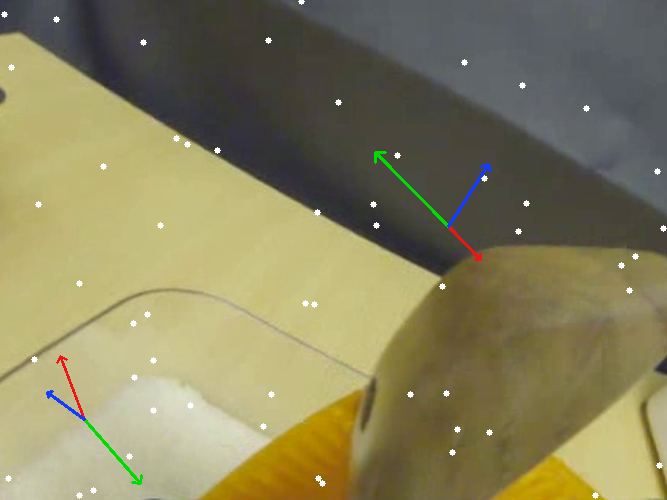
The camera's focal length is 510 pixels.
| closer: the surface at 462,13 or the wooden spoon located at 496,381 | The wooden spoon located at 496,381 |
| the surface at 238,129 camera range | 55 centimetres |
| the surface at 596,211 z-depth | 40 centimetres |
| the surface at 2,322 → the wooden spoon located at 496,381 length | 29 centimetres |
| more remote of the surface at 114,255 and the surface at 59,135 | The surface at 59,135 |
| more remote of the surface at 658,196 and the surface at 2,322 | The surface at 658,196 |
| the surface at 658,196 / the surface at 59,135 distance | 57 centimetres |
